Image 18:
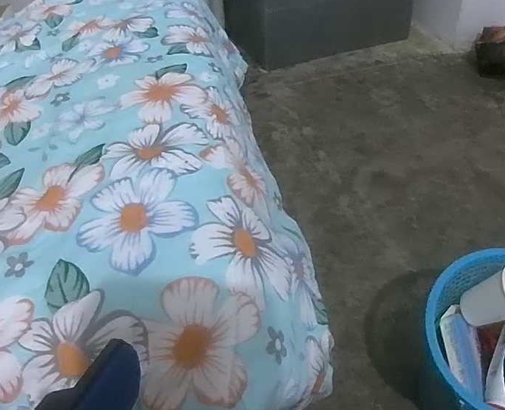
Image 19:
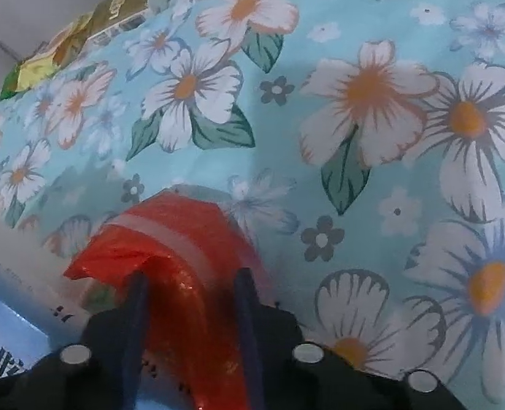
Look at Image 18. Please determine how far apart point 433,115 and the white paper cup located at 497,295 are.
approximately 78.0 centimeters
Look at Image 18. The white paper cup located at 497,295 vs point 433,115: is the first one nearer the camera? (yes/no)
yes
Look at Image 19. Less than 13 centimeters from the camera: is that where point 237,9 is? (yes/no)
no
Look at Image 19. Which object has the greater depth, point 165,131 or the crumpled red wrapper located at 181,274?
point 165,131
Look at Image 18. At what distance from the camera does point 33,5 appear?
approximately 52.7 centimeters
